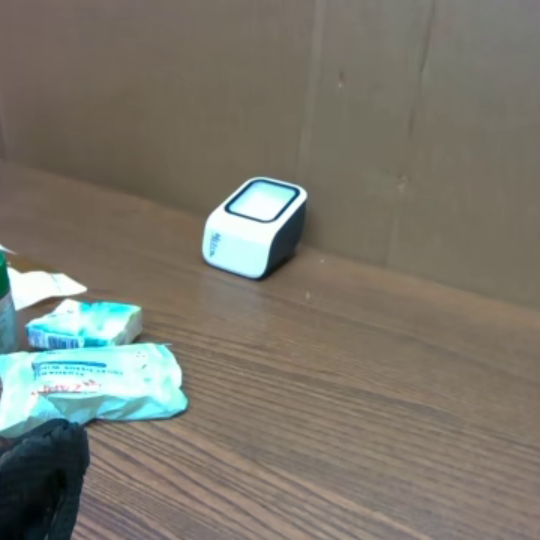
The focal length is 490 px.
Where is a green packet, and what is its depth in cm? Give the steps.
Location: (110, 383)
Edges: (81, 350), (90, 419)
Size in the image = sqrt((90 - 81)^2 + (419 - 350)^2) = 70 px
Actual size ≈ 5.1 cm
Distance = focal length * actual size / size in the image = 490 * 5.1 / 70 = 35.7 cm
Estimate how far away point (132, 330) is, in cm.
41.0
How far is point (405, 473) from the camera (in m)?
0.333
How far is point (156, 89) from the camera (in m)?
0.728
